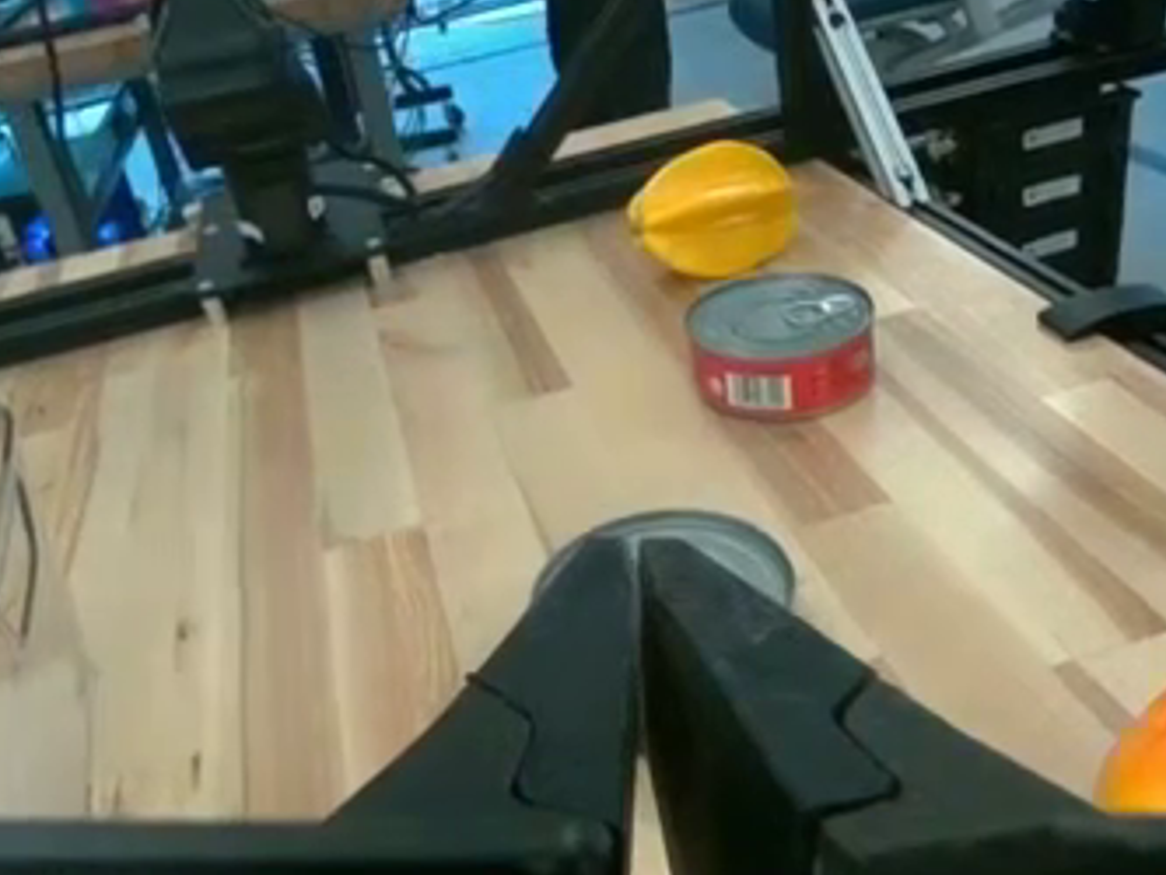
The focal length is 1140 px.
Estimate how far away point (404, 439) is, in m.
0.546
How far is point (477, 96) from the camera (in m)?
3.523
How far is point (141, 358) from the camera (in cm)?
68.6
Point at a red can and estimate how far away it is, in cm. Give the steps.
Pixel: (786, 323)
Edge pixels: (691, 346), (870, 346)
Span in the image = 870 - 691 = 179 px
Physical span ≈ 7.7 cm
Distance = focal length × physical span / span in the image = 1140 × 7.7 / 179 = 49.0 cm
